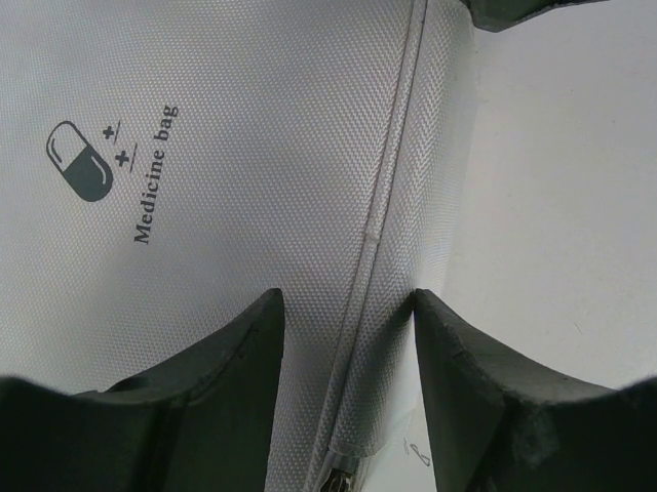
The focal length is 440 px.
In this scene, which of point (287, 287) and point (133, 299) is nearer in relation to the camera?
point (287, 287)

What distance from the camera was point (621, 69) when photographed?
0.199 metres

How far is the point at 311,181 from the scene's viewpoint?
0.153 m

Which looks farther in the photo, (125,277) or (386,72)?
(125,277)

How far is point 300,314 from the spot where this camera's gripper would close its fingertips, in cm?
1.7

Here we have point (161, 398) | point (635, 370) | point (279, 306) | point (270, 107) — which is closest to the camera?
point (161, 398)

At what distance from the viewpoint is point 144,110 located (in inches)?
6.89

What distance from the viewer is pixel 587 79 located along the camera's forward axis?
0.204 meters

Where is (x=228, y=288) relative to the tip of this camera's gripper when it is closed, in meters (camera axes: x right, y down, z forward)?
(-0.043, -0.003, 0.012)

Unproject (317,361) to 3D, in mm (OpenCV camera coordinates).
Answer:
(-3, 38, 147)

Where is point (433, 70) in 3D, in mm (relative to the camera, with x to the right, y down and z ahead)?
(35, -58, 145)

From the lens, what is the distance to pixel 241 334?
0.104m

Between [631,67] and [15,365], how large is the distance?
301 millimetres

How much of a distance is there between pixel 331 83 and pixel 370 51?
0.056 ft

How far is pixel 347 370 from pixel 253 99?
0.330ft

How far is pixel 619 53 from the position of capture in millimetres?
200

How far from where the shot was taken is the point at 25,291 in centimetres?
18.9

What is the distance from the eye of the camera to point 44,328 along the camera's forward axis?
18.5 cm

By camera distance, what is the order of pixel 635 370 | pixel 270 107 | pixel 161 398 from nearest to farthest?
pixel 161 398
pixel 270 107
pixel 635 370

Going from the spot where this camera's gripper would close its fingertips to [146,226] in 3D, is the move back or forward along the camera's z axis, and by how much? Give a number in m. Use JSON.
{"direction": "forward", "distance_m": 0.024}

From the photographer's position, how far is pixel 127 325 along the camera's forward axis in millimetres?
173

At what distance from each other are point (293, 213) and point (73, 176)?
9.7cm

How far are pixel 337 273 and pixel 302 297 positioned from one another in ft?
0.049

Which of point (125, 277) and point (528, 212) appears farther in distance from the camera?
point (528, 212)

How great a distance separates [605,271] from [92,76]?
9.15 inches

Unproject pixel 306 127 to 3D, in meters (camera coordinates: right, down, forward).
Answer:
(-0.007, -0.041, 0.155)

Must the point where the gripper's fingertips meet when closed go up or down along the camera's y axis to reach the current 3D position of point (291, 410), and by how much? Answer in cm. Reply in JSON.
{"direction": "down", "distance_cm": 3.6}
